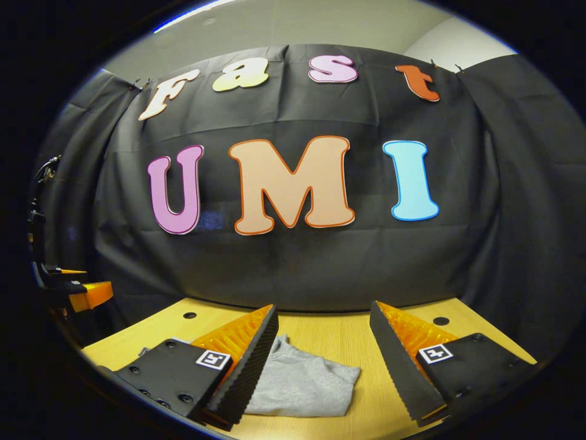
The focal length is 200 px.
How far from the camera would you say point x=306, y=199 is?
55.3 centimetres
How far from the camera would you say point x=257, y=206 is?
55.9 centimetres
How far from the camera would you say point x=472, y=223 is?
44.4 centimetres
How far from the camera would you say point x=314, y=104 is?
56.0 centimetres
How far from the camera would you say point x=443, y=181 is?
48.6 centimetres
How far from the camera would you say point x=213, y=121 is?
56.6 centimetres
